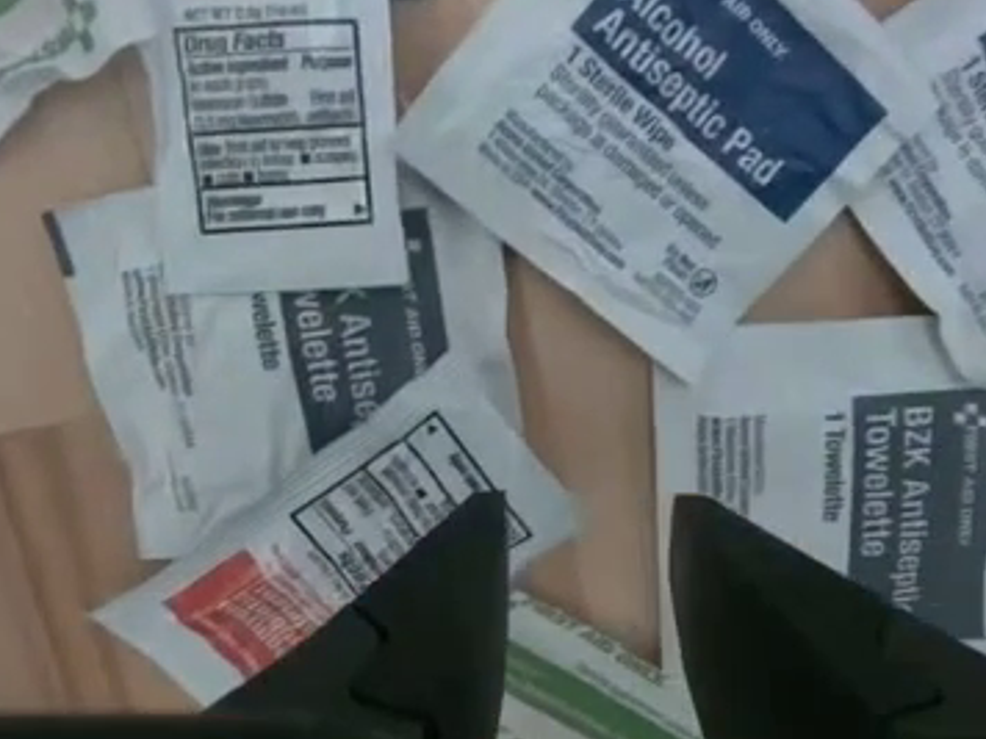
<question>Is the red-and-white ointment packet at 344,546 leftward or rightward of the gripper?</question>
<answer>left</answer>
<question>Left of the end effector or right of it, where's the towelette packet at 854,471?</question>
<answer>right</answer>
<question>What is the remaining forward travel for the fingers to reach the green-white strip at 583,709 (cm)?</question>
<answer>approx. 0.8 centimetres</answer>
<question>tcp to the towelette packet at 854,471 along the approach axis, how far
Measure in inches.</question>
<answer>approx. 0.5 inches</answer>
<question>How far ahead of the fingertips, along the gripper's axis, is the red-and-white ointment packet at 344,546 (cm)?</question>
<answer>approx. 1.1 centimetres</answer>
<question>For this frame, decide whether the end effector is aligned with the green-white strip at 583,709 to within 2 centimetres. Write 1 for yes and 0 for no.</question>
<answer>0</answer>
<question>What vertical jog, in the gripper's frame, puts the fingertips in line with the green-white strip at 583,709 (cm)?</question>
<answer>3.4 centimetres down</answer>
